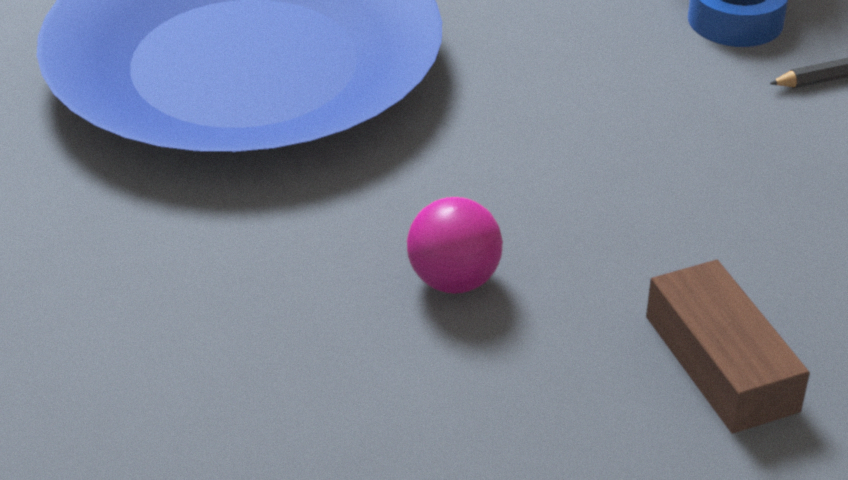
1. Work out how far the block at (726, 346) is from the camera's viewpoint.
603 millimeters
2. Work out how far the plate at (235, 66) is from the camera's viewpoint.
780 millimeters
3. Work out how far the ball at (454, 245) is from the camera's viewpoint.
633 millimeters
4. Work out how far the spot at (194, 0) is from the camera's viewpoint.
823 millimeters
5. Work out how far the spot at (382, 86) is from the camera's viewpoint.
749 millimeters
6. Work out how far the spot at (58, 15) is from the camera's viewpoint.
783 millimeters
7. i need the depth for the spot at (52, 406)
611 millimeters
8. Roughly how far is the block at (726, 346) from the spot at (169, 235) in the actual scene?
246 millimeters
